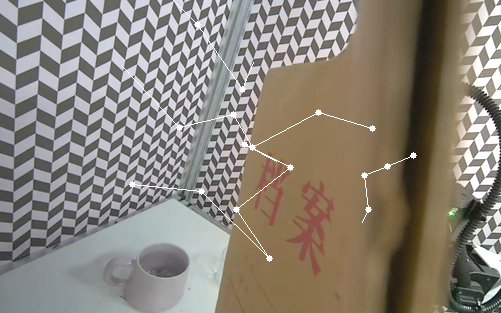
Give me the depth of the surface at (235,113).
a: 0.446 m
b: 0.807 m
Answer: b
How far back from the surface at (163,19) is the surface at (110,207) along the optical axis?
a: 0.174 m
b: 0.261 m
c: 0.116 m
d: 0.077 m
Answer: c
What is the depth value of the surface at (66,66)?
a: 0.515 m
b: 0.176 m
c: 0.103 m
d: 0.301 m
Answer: a
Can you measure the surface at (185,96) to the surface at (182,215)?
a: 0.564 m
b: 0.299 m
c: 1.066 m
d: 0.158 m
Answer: b
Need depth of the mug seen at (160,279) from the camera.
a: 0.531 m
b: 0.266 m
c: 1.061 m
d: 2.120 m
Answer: a
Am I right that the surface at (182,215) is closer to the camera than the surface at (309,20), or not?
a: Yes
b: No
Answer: b
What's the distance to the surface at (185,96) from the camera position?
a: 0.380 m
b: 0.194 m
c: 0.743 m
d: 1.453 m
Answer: c
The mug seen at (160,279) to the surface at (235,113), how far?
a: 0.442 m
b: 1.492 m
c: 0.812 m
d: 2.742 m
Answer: a
